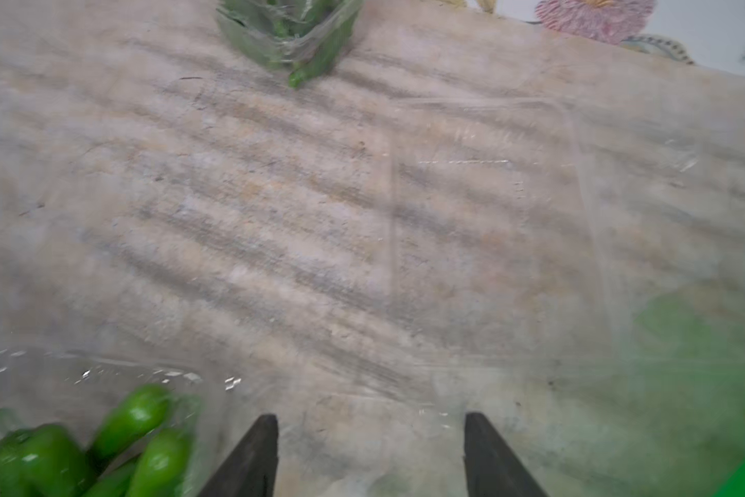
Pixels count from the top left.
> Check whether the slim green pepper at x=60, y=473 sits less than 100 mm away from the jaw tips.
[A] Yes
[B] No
B
